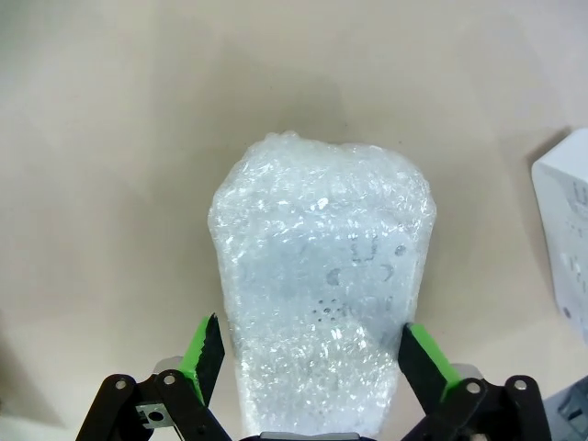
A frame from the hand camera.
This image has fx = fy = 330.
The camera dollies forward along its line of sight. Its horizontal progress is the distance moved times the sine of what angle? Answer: 19°
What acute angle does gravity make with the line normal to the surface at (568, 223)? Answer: 87°
